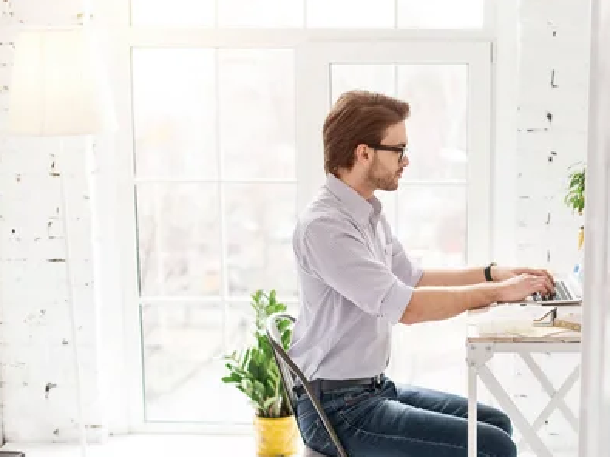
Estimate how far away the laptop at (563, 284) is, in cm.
307.6
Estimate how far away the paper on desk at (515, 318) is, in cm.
277.3
